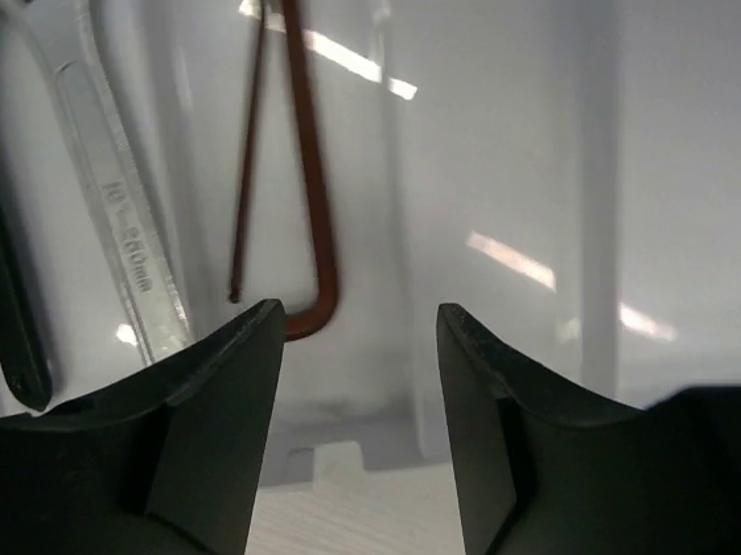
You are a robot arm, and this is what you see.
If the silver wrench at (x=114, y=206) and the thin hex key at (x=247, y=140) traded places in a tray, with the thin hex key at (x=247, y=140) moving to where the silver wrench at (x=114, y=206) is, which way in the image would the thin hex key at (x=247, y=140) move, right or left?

left

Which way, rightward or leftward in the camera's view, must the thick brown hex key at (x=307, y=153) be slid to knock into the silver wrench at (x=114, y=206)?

leftward

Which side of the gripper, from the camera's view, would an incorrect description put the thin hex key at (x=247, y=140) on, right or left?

right

